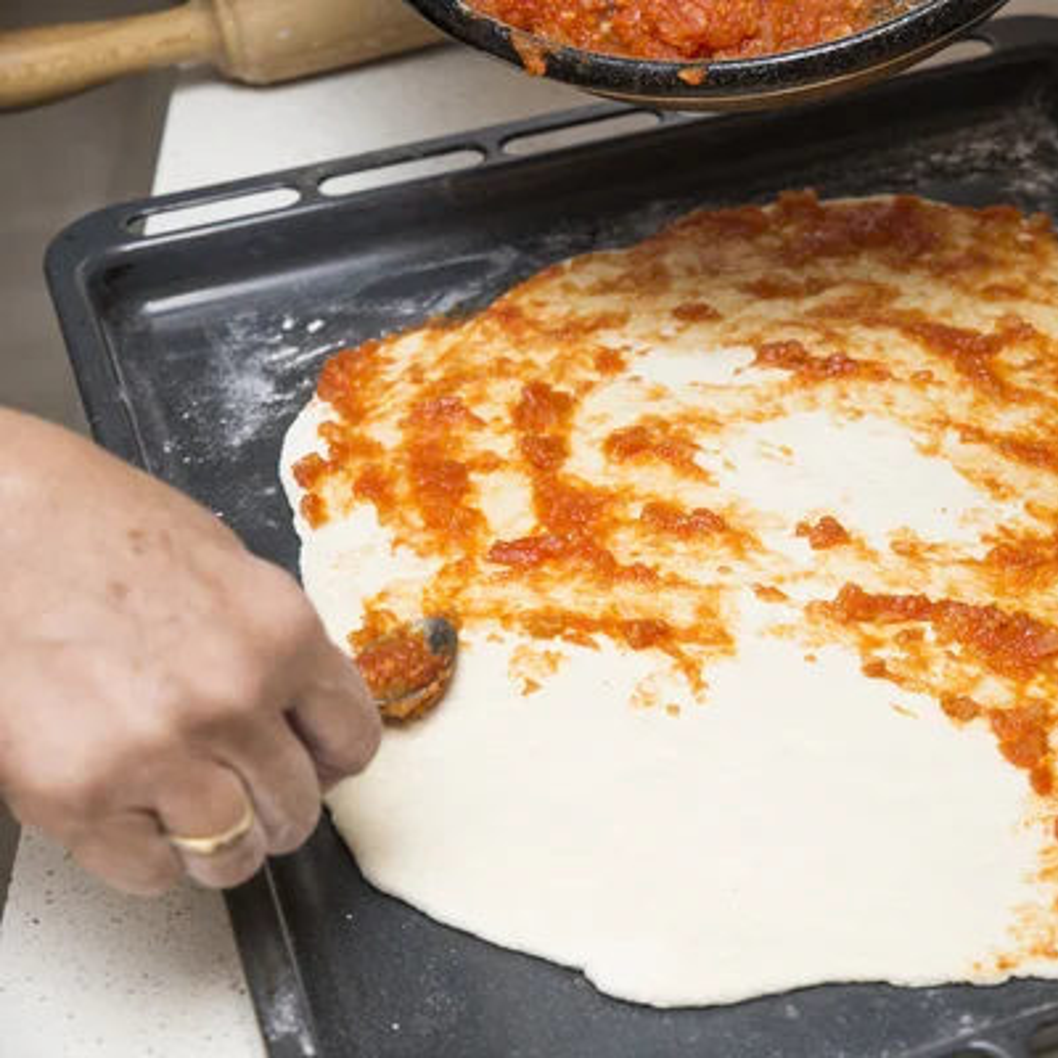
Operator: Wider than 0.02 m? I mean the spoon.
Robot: yes
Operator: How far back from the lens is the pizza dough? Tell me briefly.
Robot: The z-distance from the camera to the pizza dough is 0.922 m.
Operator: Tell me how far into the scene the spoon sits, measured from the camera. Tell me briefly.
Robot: The z-distance from the camera to the spoon is 0.882 m.
